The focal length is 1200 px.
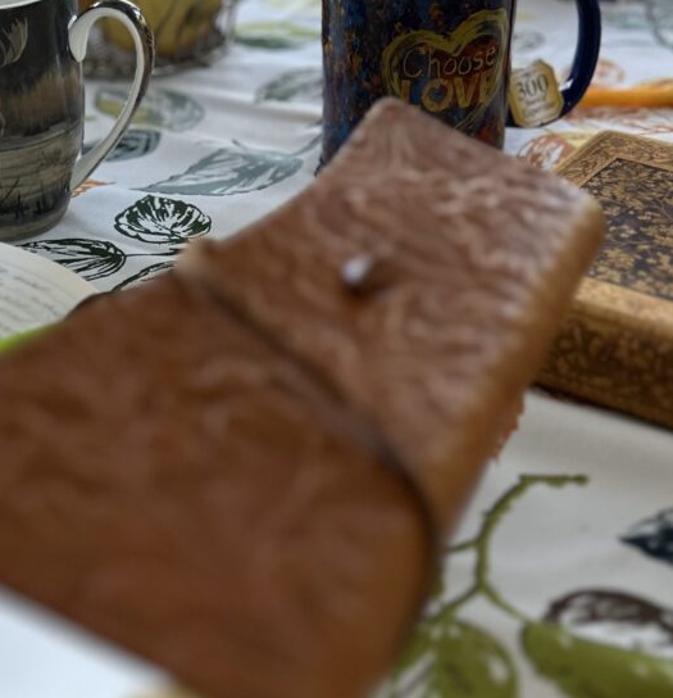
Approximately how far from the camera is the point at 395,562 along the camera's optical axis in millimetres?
273

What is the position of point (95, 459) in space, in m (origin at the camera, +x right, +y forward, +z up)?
(-0.06, 0.27, -0.03)

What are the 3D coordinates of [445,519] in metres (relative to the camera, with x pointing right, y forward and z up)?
(0.03, 0.29, -0.04)

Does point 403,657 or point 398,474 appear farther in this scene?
point 403,657

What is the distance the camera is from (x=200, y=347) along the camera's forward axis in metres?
0.30

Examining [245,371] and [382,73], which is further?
[382,73]

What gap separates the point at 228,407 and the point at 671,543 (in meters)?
0.18

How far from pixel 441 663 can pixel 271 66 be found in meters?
0.48

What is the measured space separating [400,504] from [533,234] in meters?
0.11

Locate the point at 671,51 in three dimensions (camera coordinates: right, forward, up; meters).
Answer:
(0.21, 0.76, 0.18)

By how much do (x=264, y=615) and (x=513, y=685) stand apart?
13cm

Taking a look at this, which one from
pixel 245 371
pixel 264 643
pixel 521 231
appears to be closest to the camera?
pixel 264 643

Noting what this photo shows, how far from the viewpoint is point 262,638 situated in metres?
0.25

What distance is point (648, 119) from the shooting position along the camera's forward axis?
2.20 feet

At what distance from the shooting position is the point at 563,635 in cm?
37

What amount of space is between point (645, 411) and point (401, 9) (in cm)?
20

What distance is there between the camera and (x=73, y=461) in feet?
0.89

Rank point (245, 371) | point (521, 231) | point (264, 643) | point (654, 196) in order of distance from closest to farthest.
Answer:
point (264, 643)
point (245, 371)
point (521, 231)
point (654, 196)

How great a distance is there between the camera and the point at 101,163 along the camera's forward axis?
614 millimetres

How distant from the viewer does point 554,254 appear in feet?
1.16

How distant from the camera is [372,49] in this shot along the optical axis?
0.53 metres

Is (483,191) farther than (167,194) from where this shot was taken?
No

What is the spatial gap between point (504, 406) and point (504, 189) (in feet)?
0.26
